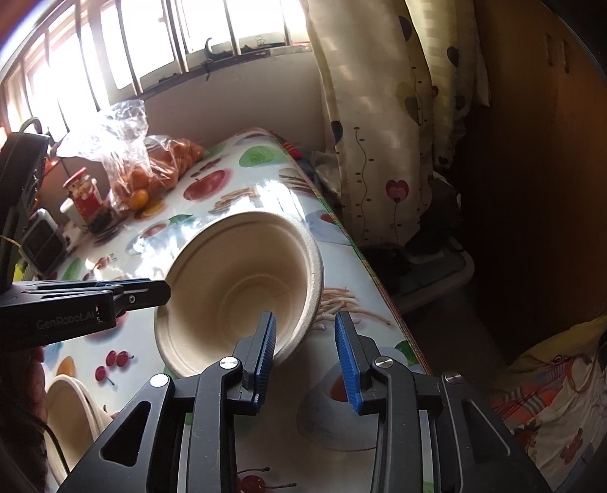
**Question:** I want to know how far the spot at pixel column 270, row 132 is from the spot at pixel column 132, row 262.
Options: 926 mm | 450 mm
**Answer:** 450 mm

**Question:** If I'm looking through this camera, how far away is the spot at pixel column 132, row 262?
Options: 261 mm | 131 mm
**Answer:** 261 mm

**Question:** Camera distance of the spot at pixel column 338, row 107?
Options: 594 mm | 339 mm
**Answer:** 339 mm

**Question:** Estimate how far from the lens the spot at pixel column 270, row 132 is.
Options: 113 mm | 245 mm | 531 mm
**Answer:** 531 mm

**Question:** Please report the distance between the lens and the spot at pixel column 269, row 263.
Options: 188 mm | 46 mm | 93 mm
**Answer:** 188 mm

**Question:** depth of the spot at pixel column 293, row 407
Options: 263 mm | 130 mm
**Answer:** 130 mm

**Question:** Verify: the spot at pixel column 474, row 140 has smaller depth from the camera than the spot at pixel column 271, row 206.
Options: No | Yes
**Answer:** No

